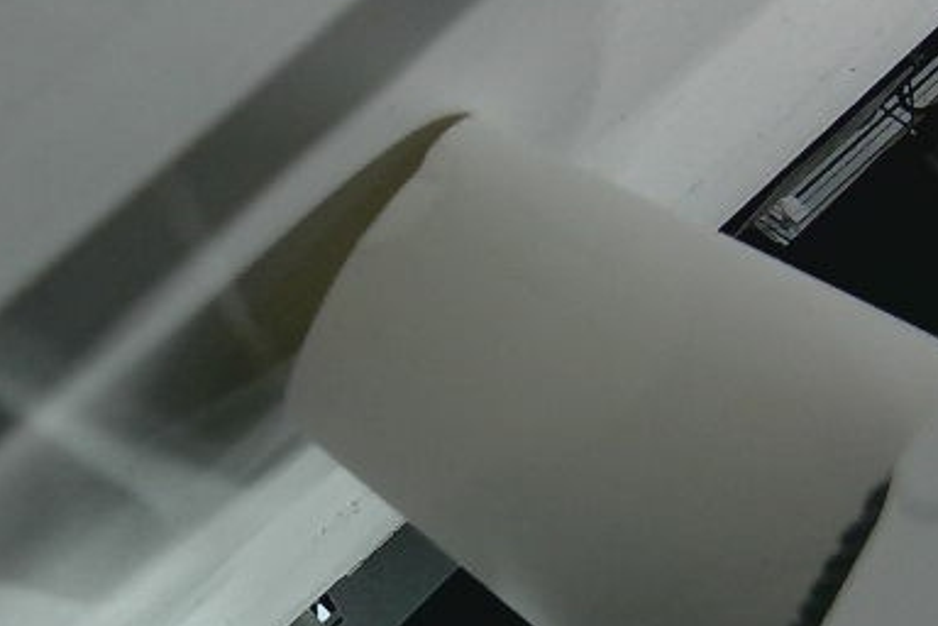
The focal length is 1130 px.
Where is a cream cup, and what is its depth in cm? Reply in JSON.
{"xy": [611, 500], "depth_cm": 12.4}
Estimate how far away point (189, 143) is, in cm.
11.0
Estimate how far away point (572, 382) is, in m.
0.13
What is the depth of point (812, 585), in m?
0.12
